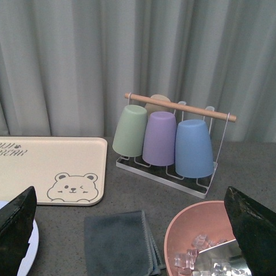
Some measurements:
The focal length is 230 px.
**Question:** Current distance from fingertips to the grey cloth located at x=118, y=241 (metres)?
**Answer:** 0.337

